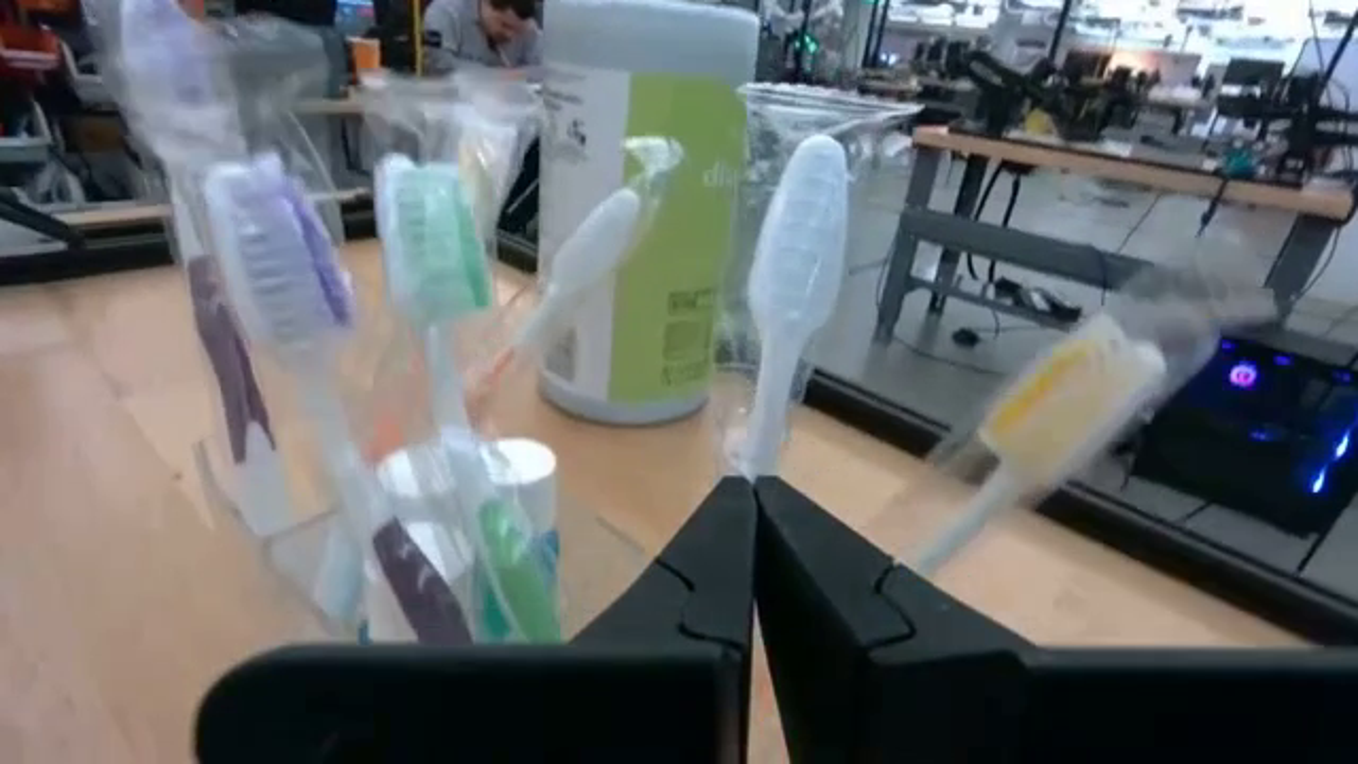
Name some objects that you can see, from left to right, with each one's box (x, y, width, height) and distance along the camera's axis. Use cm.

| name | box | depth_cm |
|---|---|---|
| wooden desk | [0, 267, 1296, 497] | 24.4 |
| wooden desk | [55, 189, 314, 40] | 57.7 |
| orange cup | [348, 38, 34, 36] | 217.6 |
| green toothbrush | [376, 155, 184, 486] | 12.2 |
| wooden desk | [874, 127, 480, 215] | 196.0 |

